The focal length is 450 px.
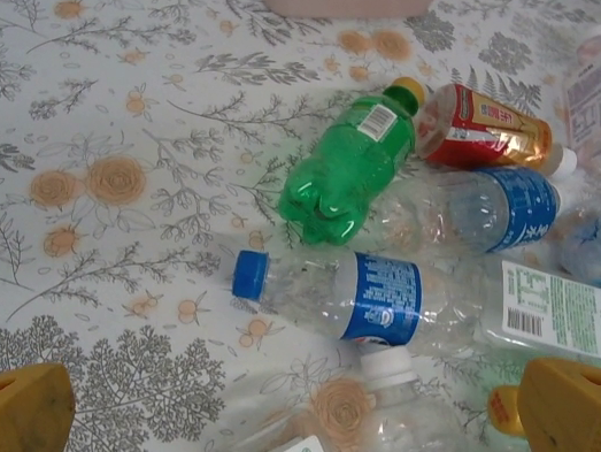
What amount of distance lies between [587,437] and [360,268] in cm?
20.5

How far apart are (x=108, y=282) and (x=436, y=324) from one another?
0.682 feet

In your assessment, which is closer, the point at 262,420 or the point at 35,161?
the point at 262,420

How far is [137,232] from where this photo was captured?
1.000 ft

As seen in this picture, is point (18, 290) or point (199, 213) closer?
point (18, 290)

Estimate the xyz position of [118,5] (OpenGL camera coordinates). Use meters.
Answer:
(-0.155, 0.188, -0.373)

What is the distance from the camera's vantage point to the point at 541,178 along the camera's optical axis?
34.0 cm

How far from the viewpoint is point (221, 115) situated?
14.15 inches

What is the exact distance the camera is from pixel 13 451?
0.249ft

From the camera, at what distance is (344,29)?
43.5cm

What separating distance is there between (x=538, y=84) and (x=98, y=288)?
0.470m

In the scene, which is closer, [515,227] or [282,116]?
[515,227]

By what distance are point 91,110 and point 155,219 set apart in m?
0.099

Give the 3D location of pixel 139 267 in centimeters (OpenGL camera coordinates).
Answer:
(-10.7, -2.7, -29.7)

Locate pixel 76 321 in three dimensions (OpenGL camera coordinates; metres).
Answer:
(-0.138, -0.059, -0.274)

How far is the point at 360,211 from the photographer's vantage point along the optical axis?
12.04 inches

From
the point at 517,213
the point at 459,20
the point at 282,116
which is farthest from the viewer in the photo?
the point at 459,20

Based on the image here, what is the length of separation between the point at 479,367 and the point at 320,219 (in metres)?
0.165

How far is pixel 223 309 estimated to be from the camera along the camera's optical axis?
0.988 ft

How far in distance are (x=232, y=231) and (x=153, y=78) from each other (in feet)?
0.471

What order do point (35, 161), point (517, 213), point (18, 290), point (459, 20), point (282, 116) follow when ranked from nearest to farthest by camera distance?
point (18, 290) < point (35, 161) < point (517, 213) < point (282, 116) < point (459, 20)

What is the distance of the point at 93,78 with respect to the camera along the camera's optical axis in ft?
1.118

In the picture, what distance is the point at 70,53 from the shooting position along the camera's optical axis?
34.3 centimetres
